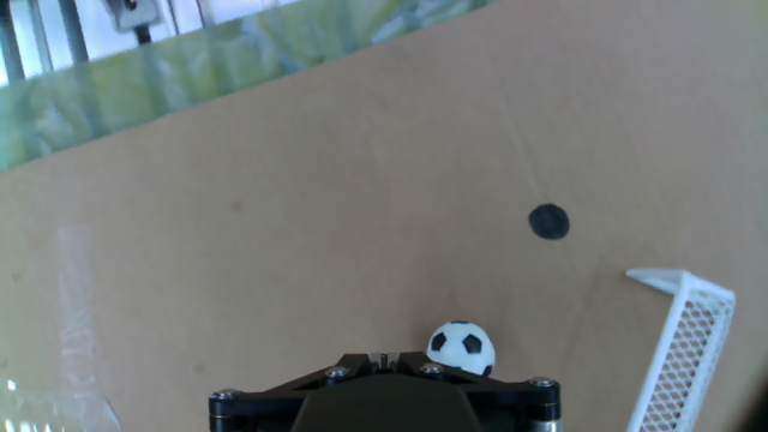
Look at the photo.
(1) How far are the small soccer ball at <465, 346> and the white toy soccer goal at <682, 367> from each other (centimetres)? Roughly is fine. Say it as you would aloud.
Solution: thirteen centimetres
